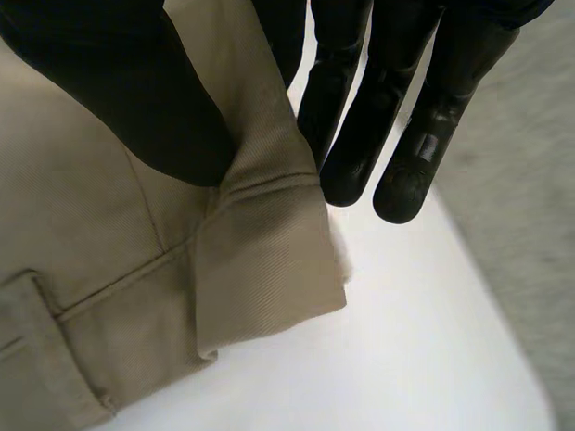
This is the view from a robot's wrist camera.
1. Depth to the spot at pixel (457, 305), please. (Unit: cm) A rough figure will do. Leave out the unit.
56
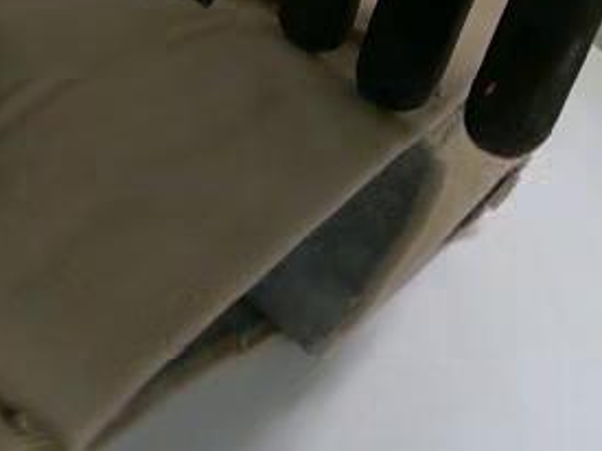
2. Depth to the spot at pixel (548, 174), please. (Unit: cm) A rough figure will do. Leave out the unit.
46
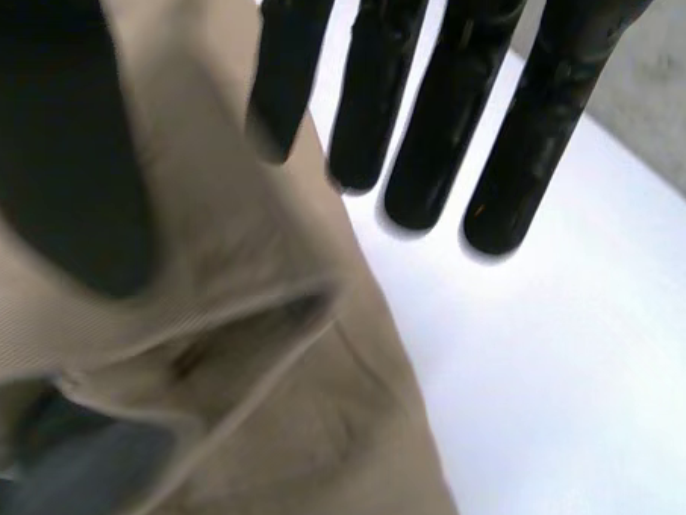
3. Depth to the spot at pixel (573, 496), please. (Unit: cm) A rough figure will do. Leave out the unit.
38
